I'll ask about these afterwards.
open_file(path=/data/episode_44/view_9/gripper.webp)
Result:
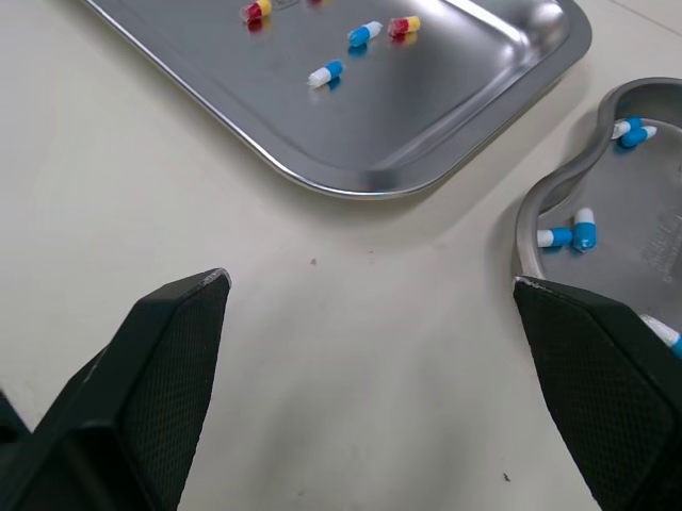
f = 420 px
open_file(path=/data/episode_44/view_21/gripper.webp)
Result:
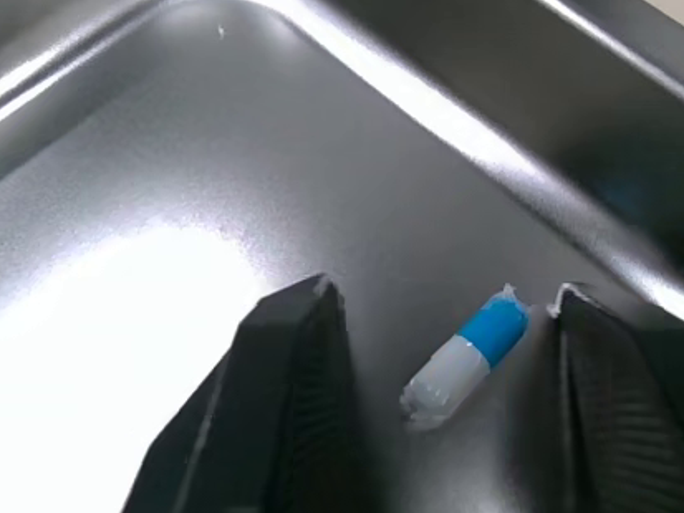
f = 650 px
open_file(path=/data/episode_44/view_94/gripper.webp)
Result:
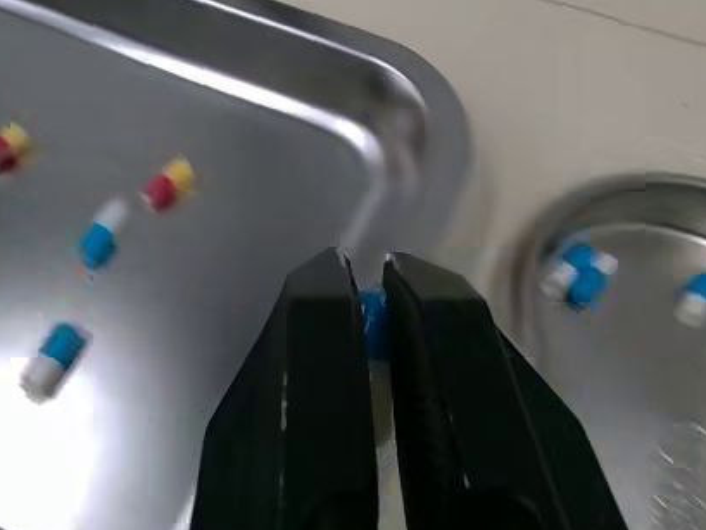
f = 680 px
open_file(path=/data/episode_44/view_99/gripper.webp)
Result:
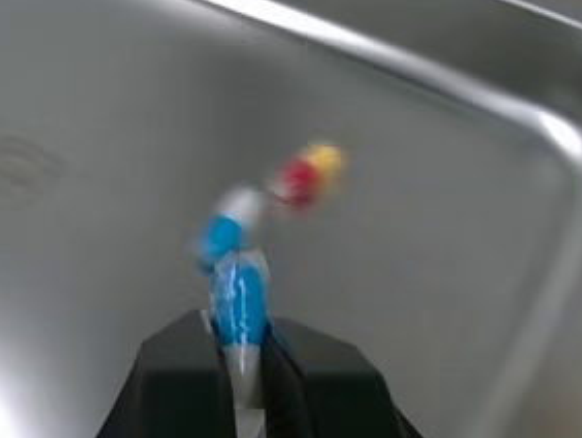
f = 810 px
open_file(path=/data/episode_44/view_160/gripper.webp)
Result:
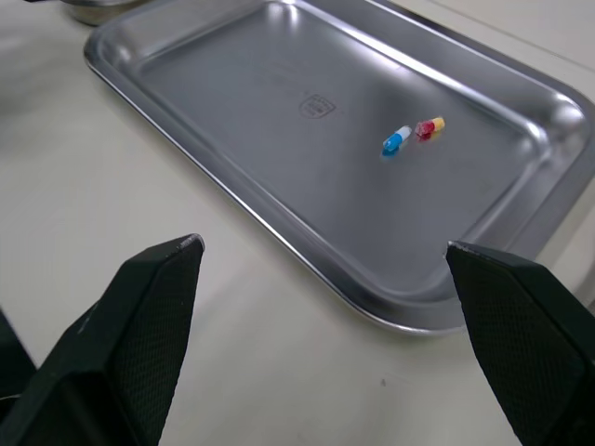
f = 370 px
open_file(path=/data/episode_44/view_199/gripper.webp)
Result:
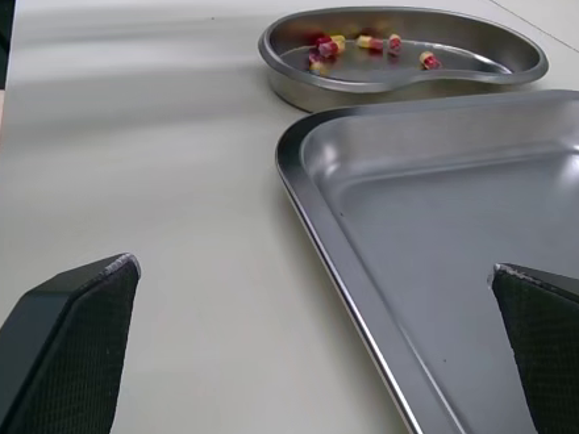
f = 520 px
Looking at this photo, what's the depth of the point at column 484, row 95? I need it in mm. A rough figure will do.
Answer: The z-distance from the camera to the point at column 484, row 95 is 271 millimetres.
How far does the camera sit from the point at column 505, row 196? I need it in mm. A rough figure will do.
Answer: The photo places the point at column 505, row 196 at a depth of 240 millimetres.
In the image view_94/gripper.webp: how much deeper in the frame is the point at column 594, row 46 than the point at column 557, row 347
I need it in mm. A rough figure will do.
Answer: The depth of the point at column 594, row 46 minus the depth of the point at column 557, row 347 comes out to 79 millimetres.
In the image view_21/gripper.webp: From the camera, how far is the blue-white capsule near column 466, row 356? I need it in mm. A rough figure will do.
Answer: In camera coordinates, the blue-white capsule near column 466, row 356 has a depth of 96 millimetres.
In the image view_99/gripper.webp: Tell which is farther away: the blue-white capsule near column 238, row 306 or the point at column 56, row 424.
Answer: Seen from the camera, of the blue-white capsule near column 238, row 306 and the point at column 56, row 424 the further one is the point at column 56, row 424.
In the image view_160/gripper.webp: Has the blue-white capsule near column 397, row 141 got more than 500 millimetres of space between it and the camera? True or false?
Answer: False.
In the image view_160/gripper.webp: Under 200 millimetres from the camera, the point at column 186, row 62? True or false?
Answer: False.
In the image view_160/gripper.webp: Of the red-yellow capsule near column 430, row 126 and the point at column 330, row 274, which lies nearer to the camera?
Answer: Between the red-yellow capsule near column 430, row 126 and the point at column 330, row 274, the one more in the foreground is the point at column 330, row 274.
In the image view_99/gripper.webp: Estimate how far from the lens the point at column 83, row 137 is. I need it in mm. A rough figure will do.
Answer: Seen from the camera, the point at column 83, row 137 lies at a depth of 213 millimetres.
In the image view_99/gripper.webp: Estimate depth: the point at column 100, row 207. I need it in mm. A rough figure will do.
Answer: The camera depth at the point at column 100, row 207 is 200 millimetres.
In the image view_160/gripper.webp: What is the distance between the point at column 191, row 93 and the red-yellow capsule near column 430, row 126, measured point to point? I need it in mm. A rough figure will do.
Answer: The real-world distance between the point at column 191, row 93 and the red-yellow capsule near column 430, row 126 is approximately 163 millimetres.
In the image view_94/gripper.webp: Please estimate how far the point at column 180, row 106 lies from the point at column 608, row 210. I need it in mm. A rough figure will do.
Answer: Straight-line distance, the point at column 180, row 106 to the point at column 608, row 210: 153 millimetres.
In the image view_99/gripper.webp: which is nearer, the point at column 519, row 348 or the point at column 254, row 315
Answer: Of the point at column 519, row 348 and the point at column 254, row 315, the shallower in depth is the point at column 254, row 315.
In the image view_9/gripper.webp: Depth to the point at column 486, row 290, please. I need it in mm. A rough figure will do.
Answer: The point at column 486, row 290 is at a depth of 159 millimetres.
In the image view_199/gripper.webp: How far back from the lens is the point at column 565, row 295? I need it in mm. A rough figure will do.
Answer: The estimated depth of the point at column 565, row 295 from the camera is 78 millimetres.
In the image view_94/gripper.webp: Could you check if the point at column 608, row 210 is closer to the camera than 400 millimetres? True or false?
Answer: True.
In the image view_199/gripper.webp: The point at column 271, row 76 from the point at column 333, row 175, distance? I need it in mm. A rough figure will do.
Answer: The point at column 271, row 76 and the point at column 333, row 175 are 95 millimetres apart.
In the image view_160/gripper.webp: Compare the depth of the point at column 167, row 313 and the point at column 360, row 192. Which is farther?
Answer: Between the point at column 167, row 313 and the point at column 360, row 192, the object deeper in the scene is the point at column 360, row 192.
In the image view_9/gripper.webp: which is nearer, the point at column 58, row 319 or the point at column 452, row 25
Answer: Between the point at column 58, row 319 and the point at column 452, row 25, the one closer to the camera is the point at column 58, row 319.
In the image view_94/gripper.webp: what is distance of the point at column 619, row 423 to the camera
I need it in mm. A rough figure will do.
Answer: Along the camera's viewing axis, the point at column 619, row 423 is 185 millimetres out.
